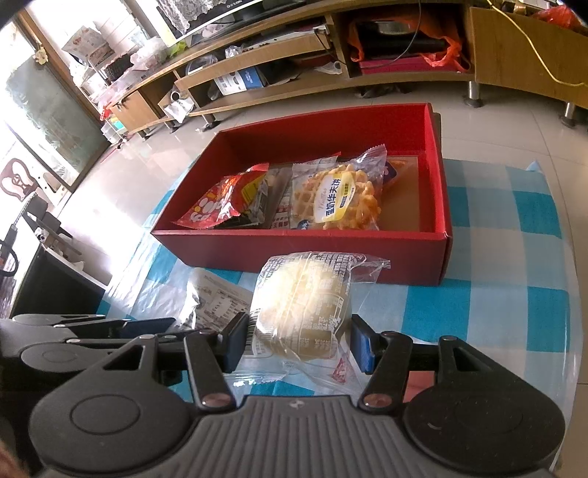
I'd like the distance from the camera to the wrapped bun at x=301, y=305. I need it in mm. Use a full sentence.
The distance between the lens and the wrapped bun at x=301, y=305 is 126 mm.
I'd like the distance from the camera to pixel x=177, y=248. I need it in mm. Use a full sentence.
The distance between the lens and pixel x=177, y=248 is 278 mm.
I'd like the distance from the camera to pixel x=113, y=306. I need it in mm. Use a full sentence.
The distance between the lens and pixel x=113, y=306 is 336 mm.
